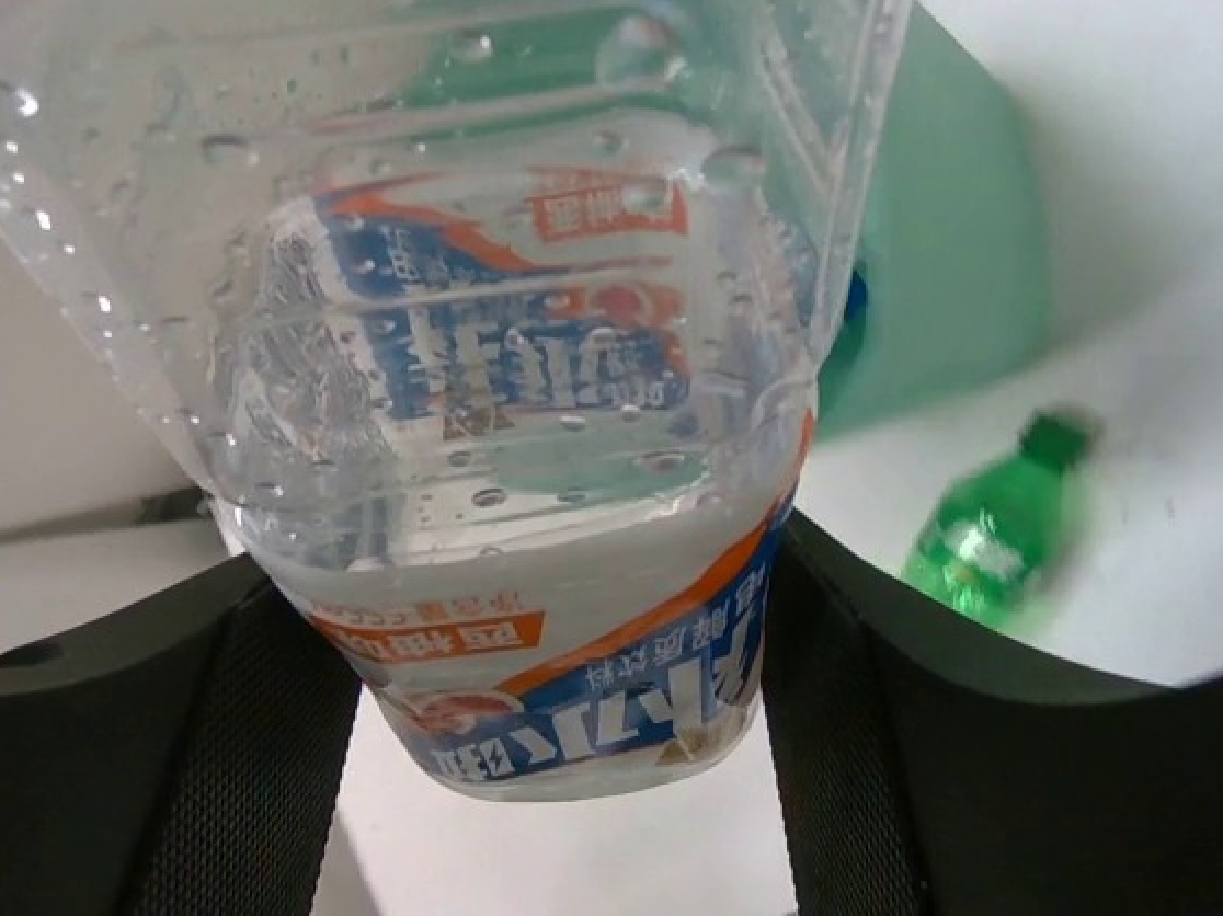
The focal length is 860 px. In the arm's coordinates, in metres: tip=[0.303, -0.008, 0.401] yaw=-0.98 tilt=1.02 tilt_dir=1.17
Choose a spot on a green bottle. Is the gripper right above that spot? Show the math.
Green bottle: pixel (1004, 522)
Spot straight below the gripper: (1089, 386)
Error right in the picture: about -0.024 m
Error up in the picture: about -0.066 m
Picture right, in the arm's axes = (cos(yaw), sin(yaw)) = (cos(-0.98), sin(-0.98)) = (0.557, -0.830)
Picture up, in the arm's axes = (-sin(yaw), cos(yaw)) = (0.830, 0.557)
Move = error right * picture right + error up * picture up = -0.024 * (0.557, -0.830) + (-0.066) * (0.830, 0.557) = (-0.068, -0.017) m
Goal = tip + move = (0.303, -0.008) + (-0.068, -0.017) = (0.235, -0.025) m
Distance to move = sqrt((-0.068)^2 + (-0.017)^2) = 0.070 m
Lined up (within 0.02 m)? 0.070 >= 0.02, so no
